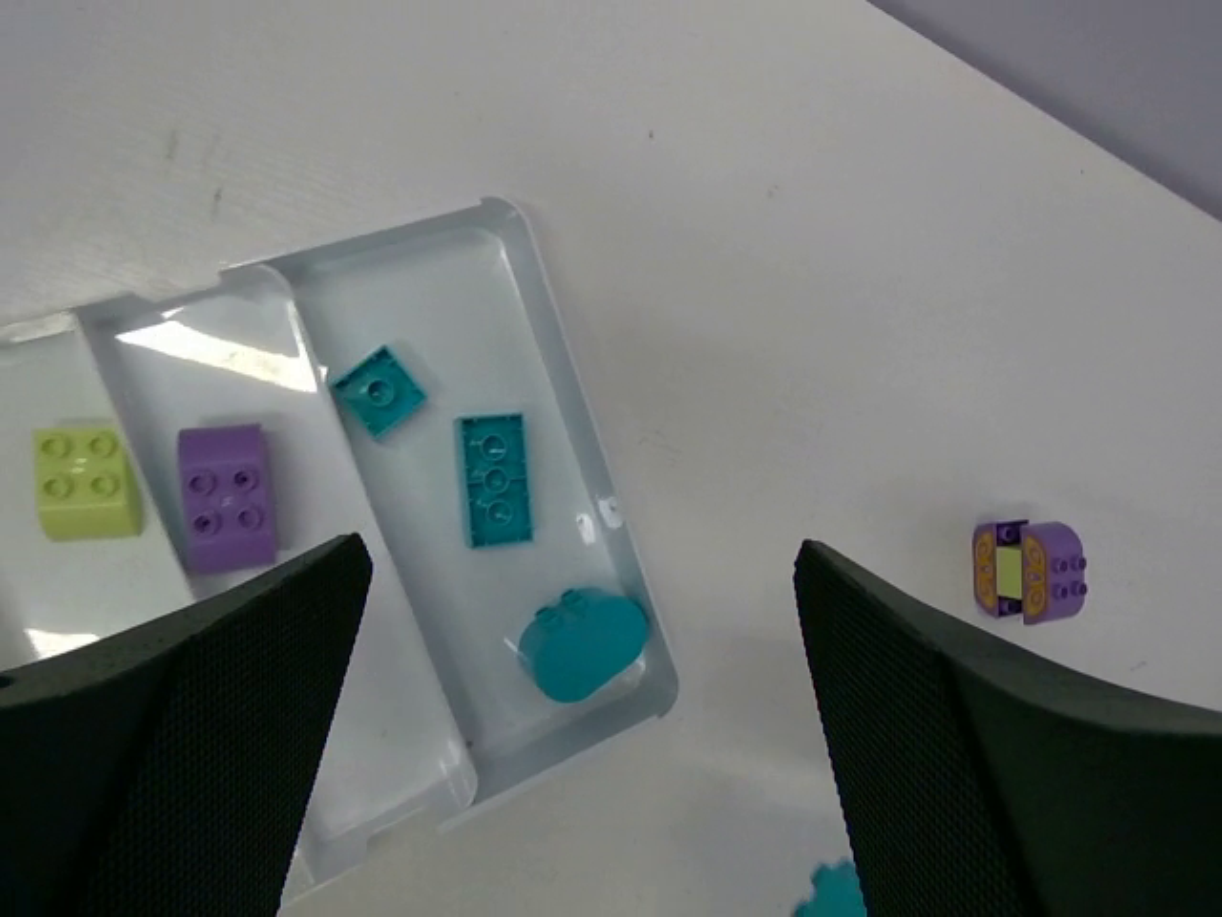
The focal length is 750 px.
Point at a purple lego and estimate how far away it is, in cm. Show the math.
Pixel: (222, 459)
Edges: (220, 426), (234, 570)
Size in pixels = √((234 - 220)² + (570 - 426)²) = 145 px
Real size ≈ 6.1 cm
Distance from the camera = focal length × real size / size in pixels = 750 × 6.1 / 145 = 31.6 cm
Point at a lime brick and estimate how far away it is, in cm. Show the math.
Pixel: (83, 467)
Edges: (84, 428), (91, 537)
Size in pixels = √((91 - 84)² + (537 - 428)²) = 109 px
Real size ≈ 4.6 cm
Distance from the camera = focal length × real size / size in pixels = 750 × 4.6 / 109 = 31.7 cm
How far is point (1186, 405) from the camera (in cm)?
57.5
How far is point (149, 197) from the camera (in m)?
0.331
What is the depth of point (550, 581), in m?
0.396
